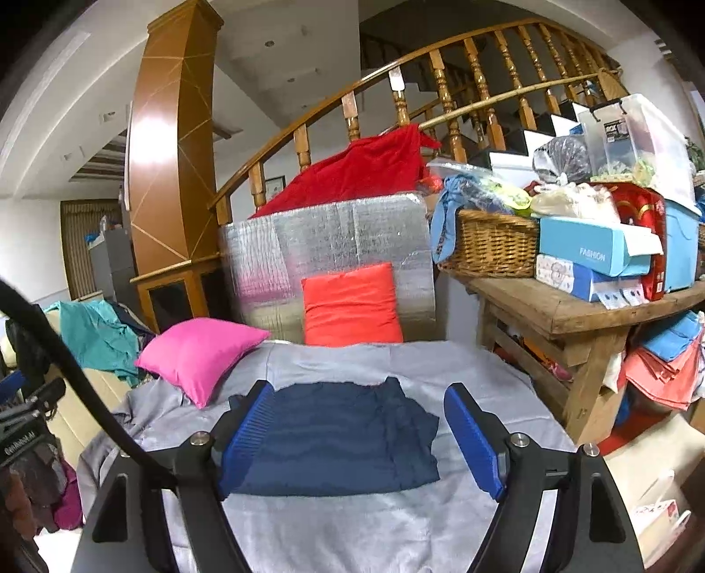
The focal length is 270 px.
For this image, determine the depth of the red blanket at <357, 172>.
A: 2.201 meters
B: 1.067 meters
B
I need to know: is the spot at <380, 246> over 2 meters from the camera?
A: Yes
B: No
B
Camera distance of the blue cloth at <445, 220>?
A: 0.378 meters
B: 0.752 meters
B
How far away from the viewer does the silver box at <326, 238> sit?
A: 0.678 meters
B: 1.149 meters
B
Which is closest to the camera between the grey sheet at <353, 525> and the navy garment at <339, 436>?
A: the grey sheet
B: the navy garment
A
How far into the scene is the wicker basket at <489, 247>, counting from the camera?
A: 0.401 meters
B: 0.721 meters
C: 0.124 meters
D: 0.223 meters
B
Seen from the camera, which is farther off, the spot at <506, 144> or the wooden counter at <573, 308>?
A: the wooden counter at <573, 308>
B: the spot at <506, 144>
B
